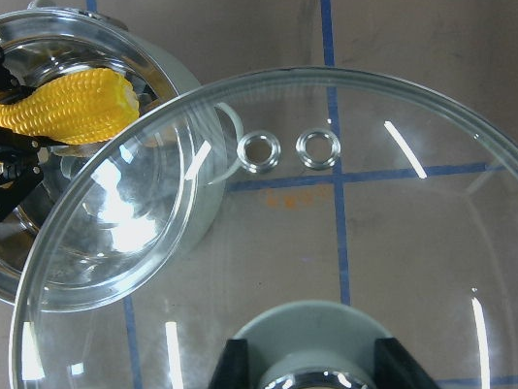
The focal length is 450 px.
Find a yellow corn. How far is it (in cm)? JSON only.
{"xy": [82, 108], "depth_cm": 34.6}
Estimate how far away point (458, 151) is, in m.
0.43
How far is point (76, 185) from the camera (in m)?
0.20
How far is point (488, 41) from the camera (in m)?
0.45
